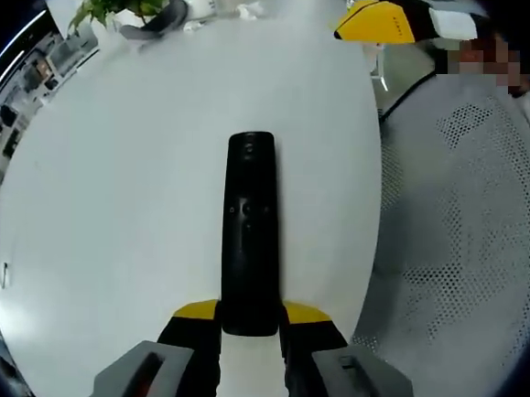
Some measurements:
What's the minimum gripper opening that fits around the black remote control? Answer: Approx. 3.4 cm
